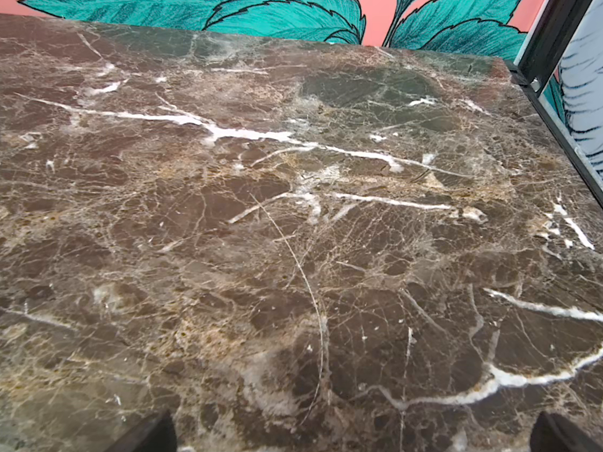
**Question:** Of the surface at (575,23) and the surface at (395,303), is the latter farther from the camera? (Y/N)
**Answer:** N

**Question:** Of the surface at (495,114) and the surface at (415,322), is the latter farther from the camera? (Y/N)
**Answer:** N

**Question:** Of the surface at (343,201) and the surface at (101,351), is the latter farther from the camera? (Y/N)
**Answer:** N

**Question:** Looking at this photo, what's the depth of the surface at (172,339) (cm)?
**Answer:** 18.1

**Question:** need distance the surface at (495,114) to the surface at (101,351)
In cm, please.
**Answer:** 33.0

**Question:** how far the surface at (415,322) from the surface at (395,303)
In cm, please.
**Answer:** 1.4

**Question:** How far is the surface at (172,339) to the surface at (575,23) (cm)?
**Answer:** 46.5

